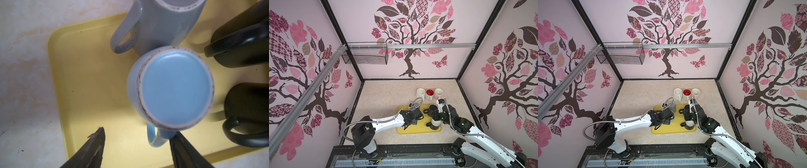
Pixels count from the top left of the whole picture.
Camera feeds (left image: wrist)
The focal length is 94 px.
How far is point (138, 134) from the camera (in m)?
0.166
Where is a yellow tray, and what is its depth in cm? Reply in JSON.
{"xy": [87, 72], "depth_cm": 16.5}
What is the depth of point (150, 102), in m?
0.065
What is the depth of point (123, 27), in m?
0.101
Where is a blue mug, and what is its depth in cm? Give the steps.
Location: (171, 88)
Opposite edges: (153, 49), (189, 127)
Span in the image = sqrt((189 - 153)^2 + (127 - 49)^2) = 86 px
True span: about 5.9 cm
Depth = focal length * true span / span in the image = 94 * 5.9 / 86 = 6.4 cm
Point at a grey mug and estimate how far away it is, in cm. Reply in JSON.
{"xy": [157, 26], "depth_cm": 8.6}
